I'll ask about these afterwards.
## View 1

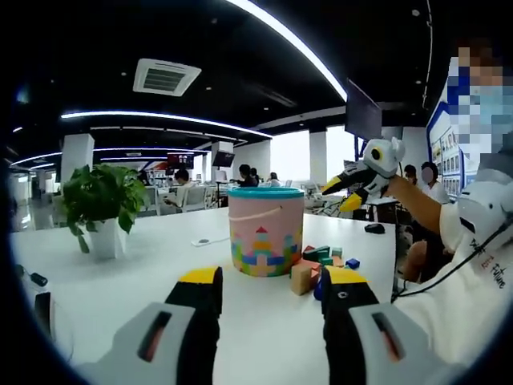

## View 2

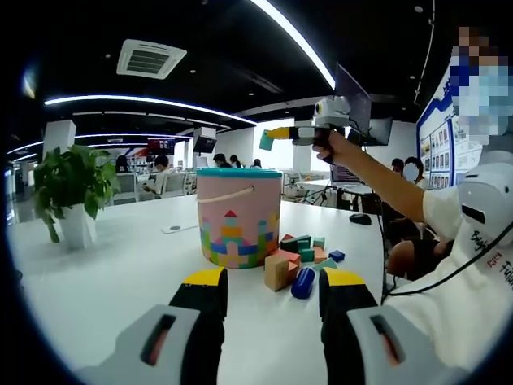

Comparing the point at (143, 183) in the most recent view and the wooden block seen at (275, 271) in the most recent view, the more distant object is the point at (143, 183) in the most recent view.
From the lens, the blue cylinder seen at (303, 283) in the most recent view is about 24 centimeters away.
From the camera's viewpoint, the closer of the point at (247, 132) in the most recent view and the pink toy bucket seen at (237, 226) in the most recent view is the pink toy bucket seen at (237, 226) in the most recent view.
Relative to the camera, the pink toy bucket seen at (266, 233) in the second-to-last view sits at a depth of 36 centimeters.
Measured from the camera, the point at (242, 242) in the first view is 38 centimeters away.
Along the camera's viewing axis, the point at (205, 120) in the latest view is 548 centimeters out.
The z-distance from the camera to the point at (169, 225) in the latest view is 56 centimeters.
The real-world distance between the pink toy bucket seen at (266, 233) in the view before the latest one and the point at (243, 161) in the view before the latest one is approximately 652 centimeters.
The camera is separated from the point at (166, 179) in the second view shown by 228 centimeters.
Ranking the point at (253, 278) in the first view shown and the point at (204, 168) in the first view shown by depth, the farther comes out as the point at (204, 168) in the first view shown.
